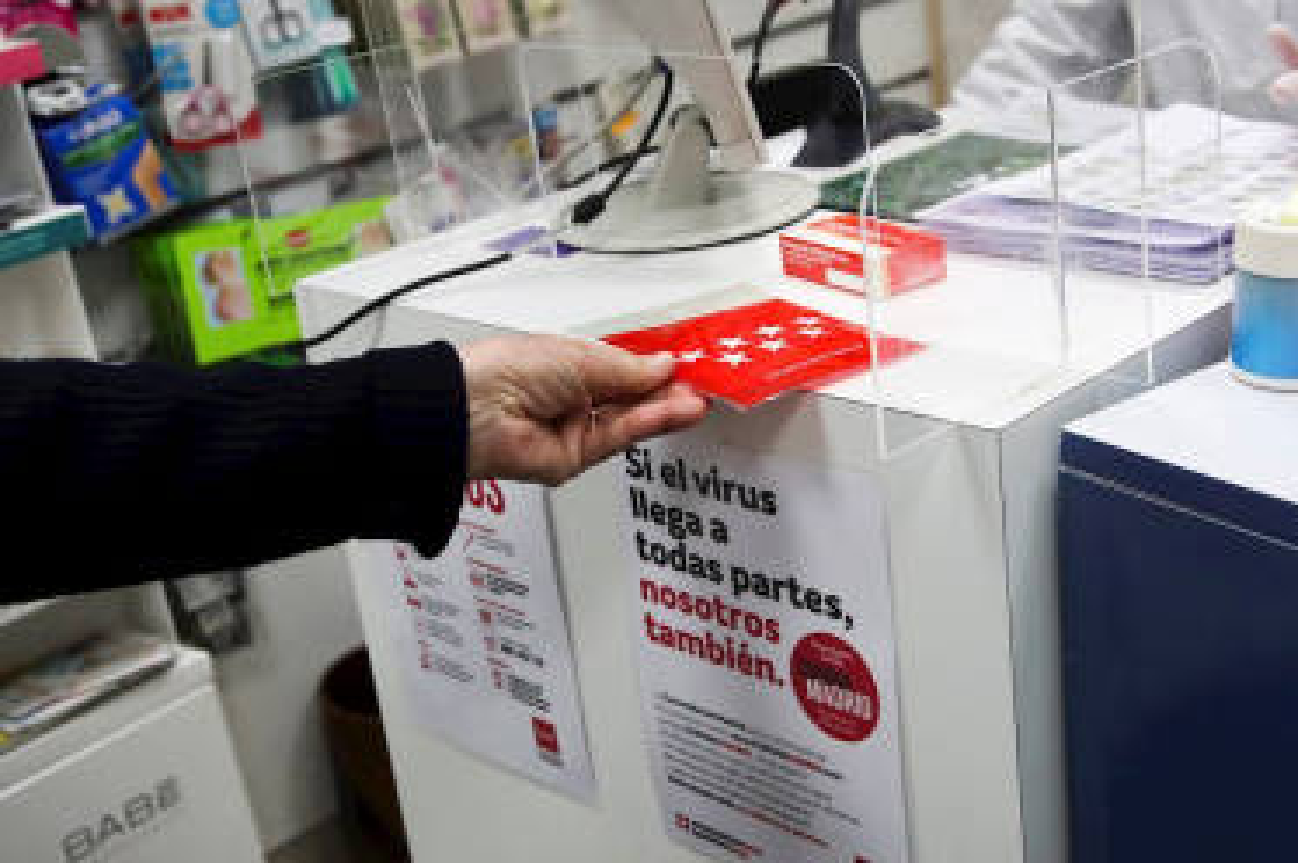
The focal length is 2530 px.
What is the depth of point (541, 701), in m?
2.08
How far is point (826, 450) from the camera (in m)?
1.75
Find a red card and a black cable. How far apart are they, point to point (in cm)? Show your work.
Red card: pixel (763, 349), depth ≈ 179.5 cm
Black cable: pixel (405, 294), depth ≈ 206.2 cm
Offset in the image plane ≈ 29.1 cm
Depth offset = 206.2 - 179.5 = 26.7 cm
Straight-line distance = sqrt(offset in the image plane^2 + depth offset^2) = sqrt(29.1^2 + 26.7^2) = 39.5 cm
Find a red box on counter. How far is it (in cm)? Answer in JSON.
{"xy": [847, 255], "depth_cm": 190.5}
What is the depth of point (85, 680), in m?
2.98
